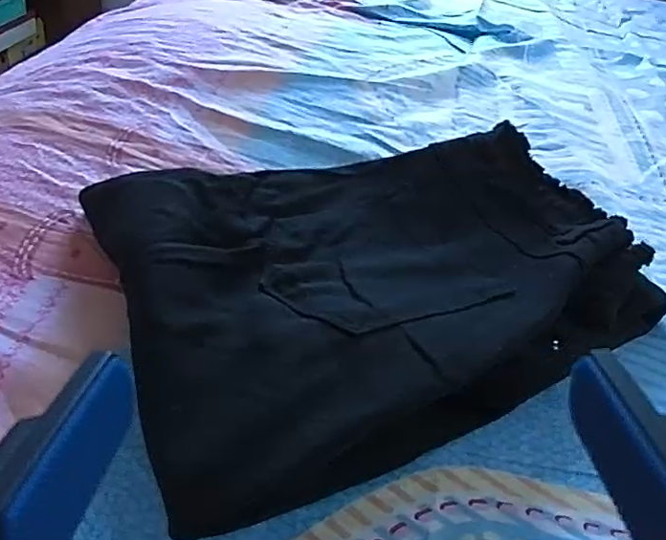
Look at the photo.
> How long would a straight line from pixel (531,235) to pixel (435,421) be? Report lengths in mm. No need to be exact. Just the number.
143
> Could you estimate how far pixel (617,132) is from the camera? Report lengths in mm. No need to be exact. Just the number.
547
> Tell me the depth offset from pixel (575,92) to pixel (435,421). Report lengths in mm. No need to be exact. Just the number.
-359
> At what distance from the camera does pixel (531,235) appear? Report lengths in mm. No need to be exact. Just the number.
341
